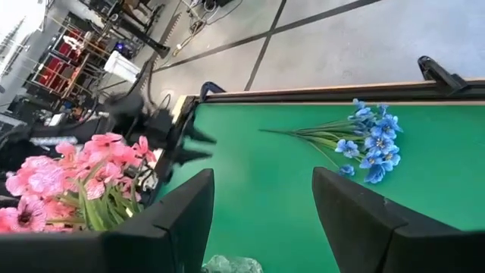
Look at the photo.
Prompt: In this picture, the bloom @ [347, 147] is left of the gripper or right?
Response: right

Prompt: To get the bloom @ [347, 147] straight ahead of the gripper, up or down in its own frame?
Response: Down.

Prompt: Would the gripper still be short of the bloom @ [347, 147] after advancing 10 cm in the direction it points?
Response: Yes.

